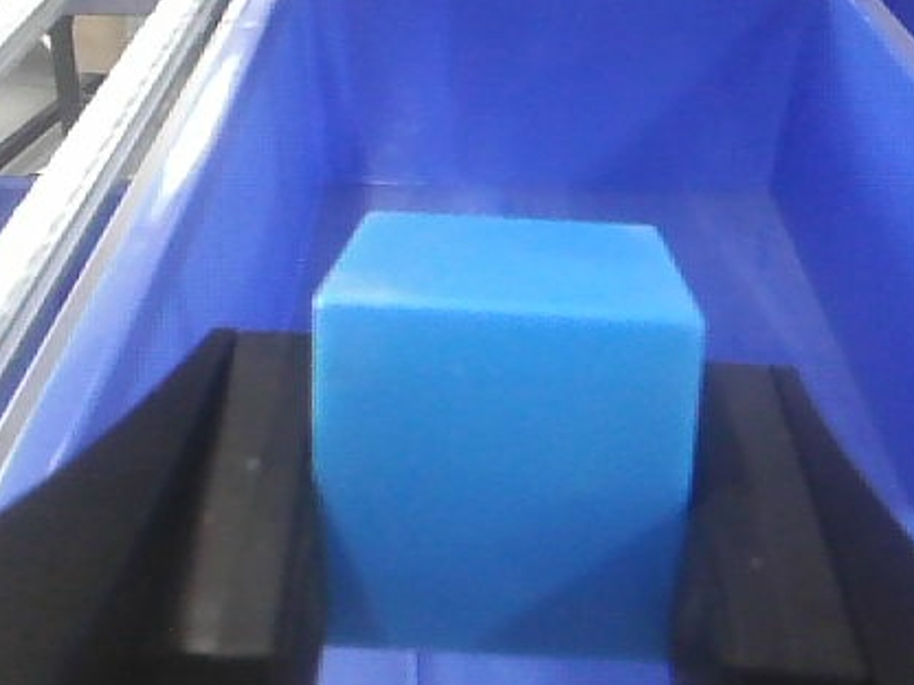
object width the blue block: 1.3 inches.
the bin distance from viewpoint: 27.2 inches.
